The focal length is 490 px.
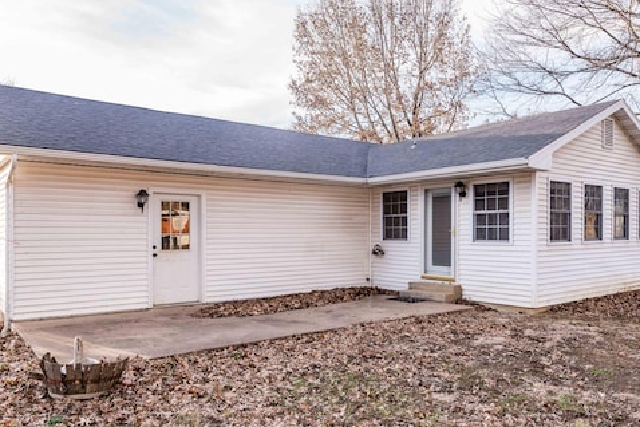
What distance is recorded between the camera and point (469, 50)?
825 inches

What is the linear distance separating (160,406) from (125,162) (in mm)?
4394

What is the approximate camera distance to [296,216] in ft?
32.9

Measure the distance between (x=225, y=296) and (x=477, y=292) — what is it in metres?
4.60

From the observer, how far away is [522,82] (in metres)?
15.7

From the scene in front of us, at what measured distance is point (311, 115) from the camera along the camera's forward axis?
2215 cm

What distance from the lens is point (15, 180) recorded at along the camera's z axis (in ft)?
23.4

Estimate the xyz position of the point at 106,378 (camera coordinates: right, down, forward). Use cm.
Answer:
(-184, 142, 437)

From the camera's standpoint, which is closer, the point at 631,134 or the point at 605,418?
the point at 605,418

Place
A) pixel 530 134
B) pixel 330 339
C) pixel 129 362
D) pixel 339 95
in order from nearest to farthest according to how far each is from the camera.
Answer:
pixel 129 362, pixel 330 339, pixel 530 134, pixel 339 95

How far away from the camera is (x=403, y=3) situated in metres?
20.9

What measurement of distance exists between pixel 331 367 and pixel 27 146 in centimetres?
498

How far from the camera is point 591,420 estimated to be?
3.77 meters

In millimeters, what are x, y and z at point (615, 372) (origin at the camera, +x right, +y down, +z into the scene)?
(3041, 1639, 4984)

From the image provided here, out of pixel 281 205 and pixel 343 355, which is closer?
pixel 343 355

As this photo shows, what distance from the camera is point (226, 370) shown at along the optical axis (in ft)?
16.9

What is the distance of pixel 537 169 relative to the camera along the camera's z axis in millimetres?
7834

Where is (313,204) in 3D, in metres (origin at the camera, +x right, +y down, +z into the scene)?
(-0.12, -0.20, 10.33)

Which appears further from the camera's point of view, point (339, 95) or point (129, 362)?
point (339, 95)

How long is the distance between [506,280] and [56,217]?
288 inches

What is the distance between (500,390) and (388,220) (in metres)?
6.48

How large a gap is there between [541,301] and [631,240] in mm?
3878

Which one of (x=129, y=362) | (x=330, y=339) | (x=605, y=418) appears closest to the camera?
(x=605, y=418)
